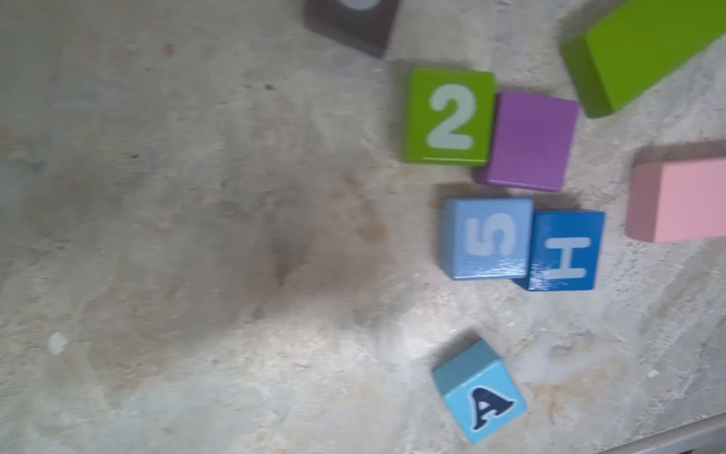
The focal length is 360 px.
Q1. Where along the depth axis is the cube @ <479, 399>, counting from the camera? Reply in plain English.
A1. The cube @ <479, 399> is at a depth of 14.1 cm.

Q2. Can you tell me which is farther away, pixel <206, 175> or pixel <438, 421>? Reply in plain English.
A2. Between pixel <206, 175> and pixel <438, 421>, the one lying at greater depth is pixel <438, 421>.

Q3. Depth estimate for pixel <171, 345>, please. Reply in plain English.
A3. The distance between the camera and pixel <171, 345> comes out to 14.8 cm.

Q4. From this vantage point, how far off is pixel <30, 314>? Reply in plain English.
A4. Pixel <30, 314> has a depth from the camera of 14.3 cm.

